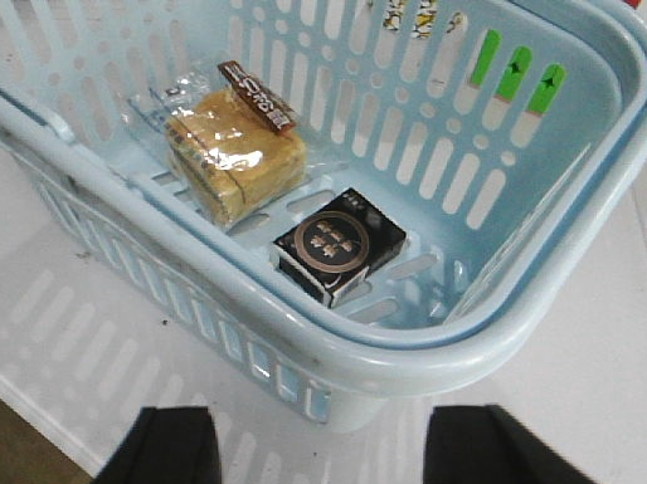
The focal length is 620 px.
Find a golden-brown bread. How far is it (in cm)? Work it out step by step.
Position in the image: (239, 164)
Edges: (205, 98), (267, 200)
Span in pixels = √((267 - 205)² + (200 - 98)²) = 119 px
Actual span ≈ 8.2 cm
Depth = focal length × actual span / span in pixels = 620 × 8.2 / 119 = 42.7 cm
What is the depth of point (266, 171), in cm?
40.1
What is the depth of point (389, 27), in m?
0.36
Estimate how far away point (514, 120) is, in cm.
34.3
